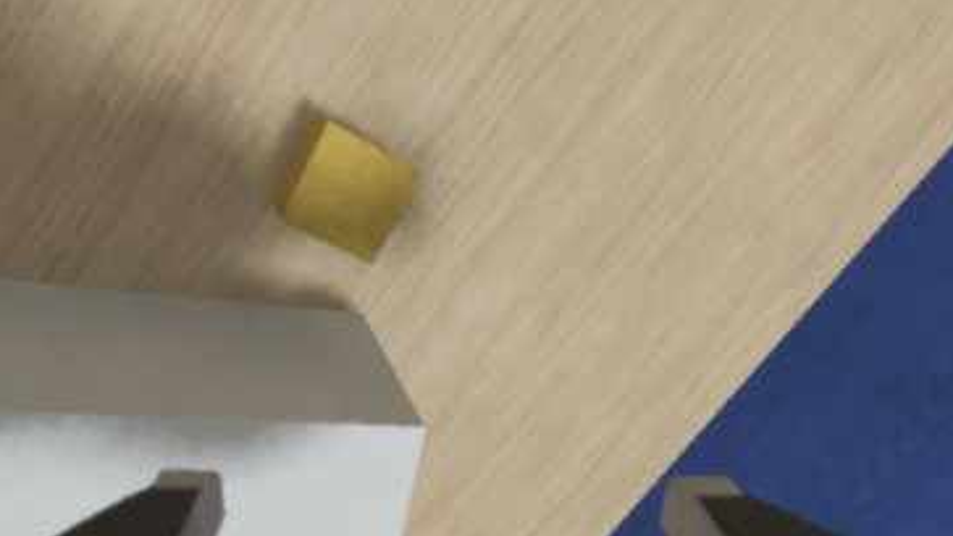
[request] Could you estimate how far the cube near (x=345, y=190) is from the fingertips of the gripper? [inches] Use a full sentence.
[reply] The distance separating the cube near (x=345, y=190) from the fingertips is 3.8in.
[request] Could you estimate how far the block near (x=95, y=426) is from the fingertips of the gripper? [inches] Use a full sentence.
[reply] The distance separating the block near (x=95, y=426) from the fingertips is 3.0in.
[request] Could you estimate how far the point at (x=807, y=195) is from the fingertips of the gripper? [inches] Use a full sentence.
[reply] The distance separating the point at (x=807, y=195) from the fingertips is 9.1in.
